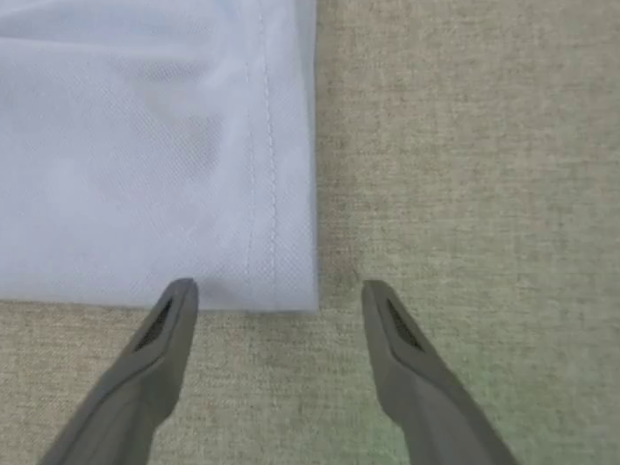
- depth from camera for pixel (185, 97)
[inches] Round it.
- 5 in
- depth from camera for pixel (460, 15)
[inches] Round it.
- 5 in
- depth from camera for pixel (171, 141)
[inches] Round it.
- 5 in
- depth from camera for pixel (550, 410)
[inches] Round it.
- 4 in
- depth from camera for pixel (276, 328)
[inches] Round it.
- 5 in
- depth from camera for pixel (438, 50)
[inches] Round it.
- 5 in
